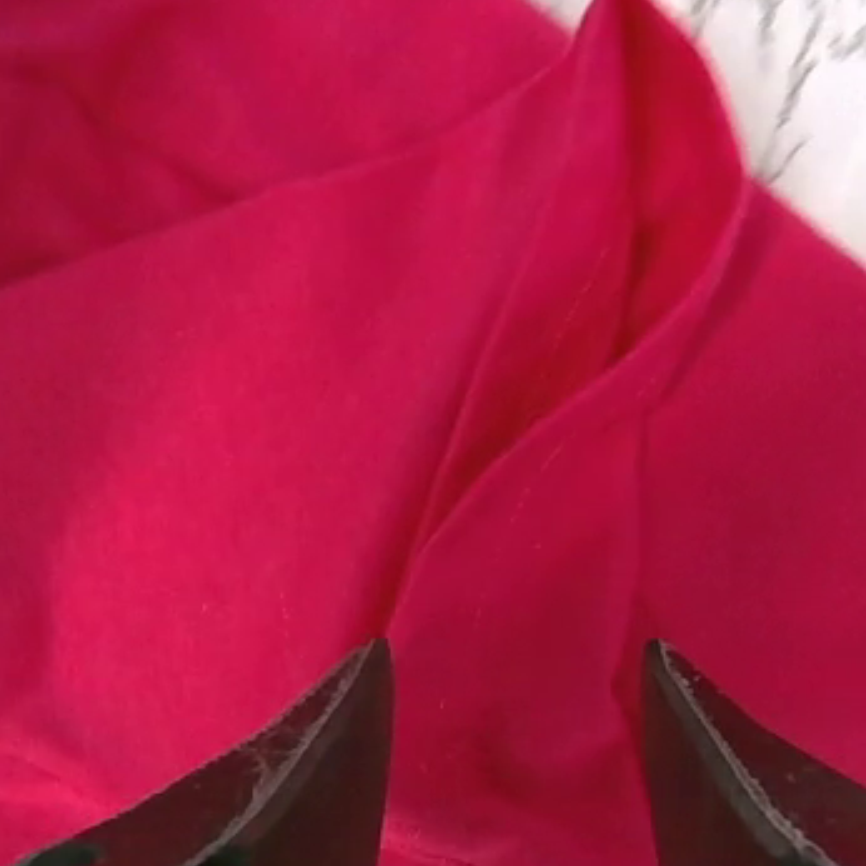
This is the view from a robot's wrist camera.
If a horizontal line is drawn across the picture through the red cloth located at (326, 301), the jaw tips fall below it.
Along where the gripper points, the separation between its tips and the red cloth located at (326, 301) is 6 cm.
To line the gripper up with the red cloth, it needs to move 3 cm left.
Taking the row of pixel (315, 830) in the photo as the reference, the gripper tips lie above it.
